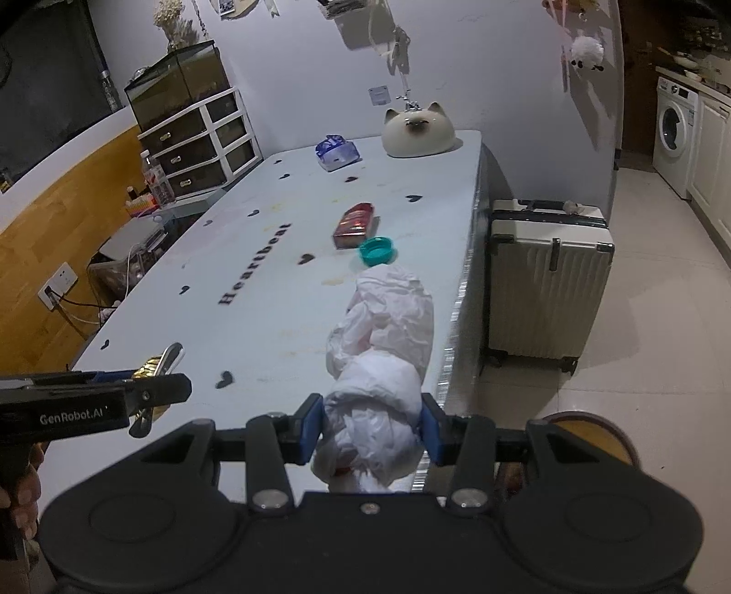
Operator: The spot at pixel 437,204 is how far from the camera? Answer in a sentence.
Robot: The picture puts the spot at pixel 437,204 at a depth of 0.555 m.
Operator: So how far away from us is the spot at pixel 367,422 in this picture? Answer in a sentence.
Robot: The estimated depth of the spot at pixel 367,422 from the camera is 0.117 m.
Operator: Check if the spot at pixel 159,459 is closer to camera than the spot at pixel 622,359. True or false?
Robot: true
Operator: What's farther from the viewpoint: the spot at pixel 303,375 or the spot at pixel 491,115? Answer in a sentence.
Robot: As for the spot at pixel 303,375 and the spot at pixel 491,115, the farther away is the spot at pixel 491,115.
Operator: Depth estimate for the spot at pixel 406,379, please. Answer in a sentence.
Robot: The distance between the lens and the spot at pixel 406,379 is 0.128 m.
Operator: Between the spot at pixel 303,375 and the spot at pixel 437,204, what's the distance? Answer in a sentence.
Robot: Taking depth into account, the spot at pixel 303,375 and the spot at pixel 437,204 are 0.369 m apart.
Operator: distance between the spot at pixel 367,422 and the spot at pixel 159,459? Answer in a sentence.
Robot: The vector from the spot at pixel 367,422 to the spot at pixel 159,459 has a length of 0.072 m.
